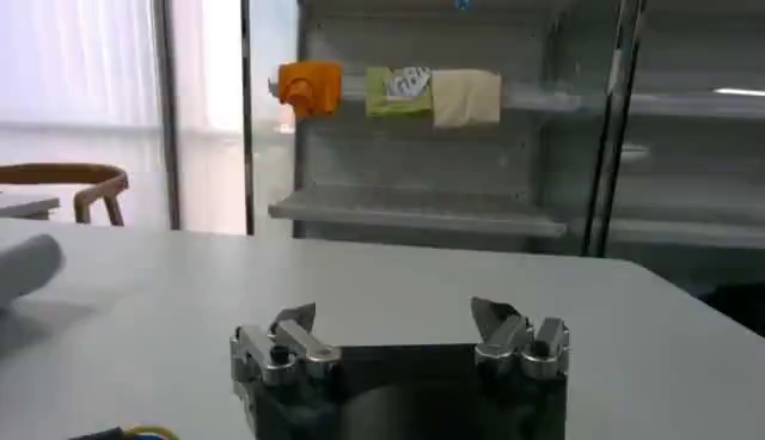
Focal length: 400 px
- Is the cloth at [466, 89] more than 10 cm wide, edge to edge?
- Yes.
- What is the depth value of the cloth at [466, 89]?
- Around 110.8 cm.
